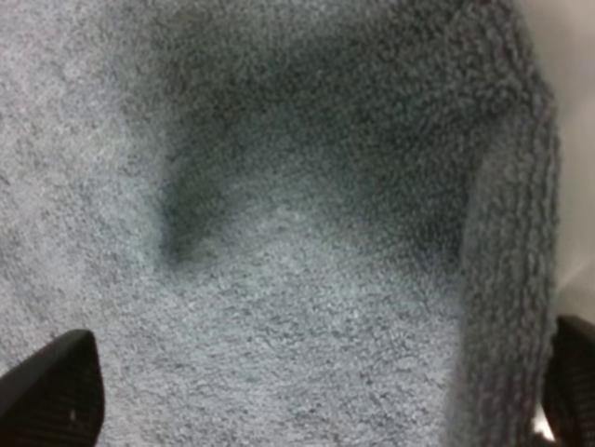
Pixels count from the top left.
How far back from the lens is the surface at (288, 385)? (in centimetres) Relative to the camera, the surface at (288, 385) sits at a depth of 13.2 centimetres.
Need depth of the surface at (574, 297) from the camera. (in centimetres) The surface at (574, 297) sits 11.0 centimetres from the camera.
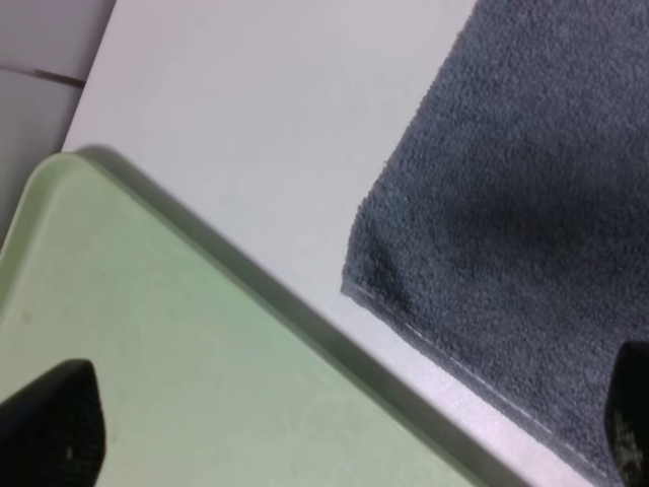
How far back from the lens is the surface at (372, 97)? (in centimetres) Relative to the camera, the surface at (372, 97) sits at a depth of 24.2 centimetres.
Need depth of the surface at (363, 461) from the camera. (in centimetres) The surface at (363, 461) sits 25.3 centimetres from the camera.
